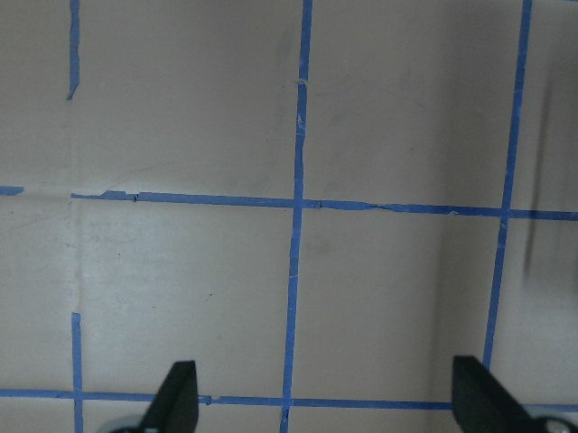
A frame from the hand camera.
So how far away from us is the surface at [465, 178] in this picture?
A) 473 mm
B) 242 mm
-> A) 473 mm
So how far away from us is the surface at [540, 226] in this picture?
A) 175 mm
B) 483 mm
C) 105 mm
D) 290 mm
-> B) 483 mm
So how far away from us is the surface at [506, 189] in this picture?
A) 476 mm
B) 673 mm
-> A) 476 mm
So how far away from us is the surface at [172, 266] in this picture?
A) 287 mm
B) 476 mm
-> B) 476 mm
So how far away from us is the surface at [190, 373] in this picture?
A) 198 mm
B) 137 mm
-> B) 137 mm
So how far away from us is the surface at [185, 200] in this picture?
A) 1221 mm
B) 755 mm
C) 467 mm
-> C) 467 mm
